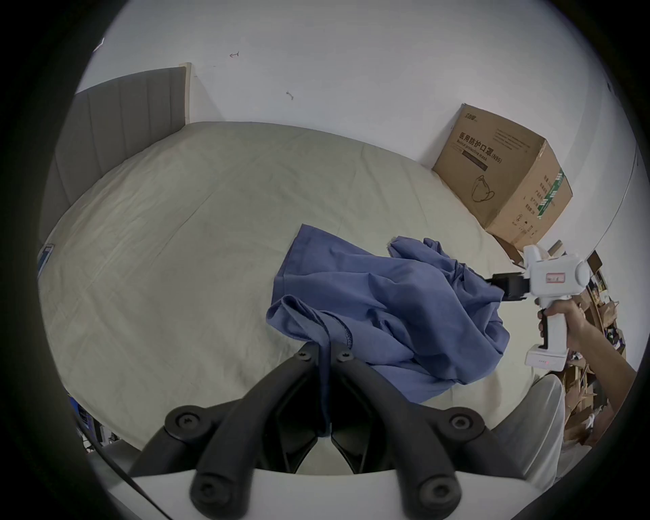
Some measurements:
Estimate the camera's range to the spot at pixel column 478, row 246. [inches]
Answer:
18.9
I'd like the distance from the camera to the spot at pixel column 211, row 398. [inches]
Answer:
5.4
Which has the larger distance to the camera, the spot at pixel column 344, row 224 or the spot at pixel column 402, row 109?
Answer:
spot at pixel column 402, row 109
